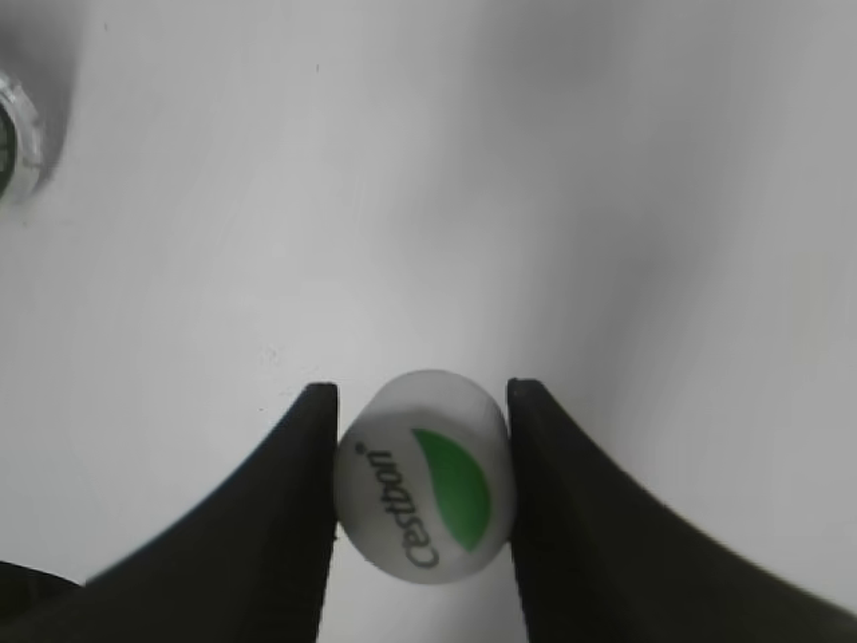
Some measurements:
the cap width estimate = 29 mm.
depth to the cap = 103 mm.
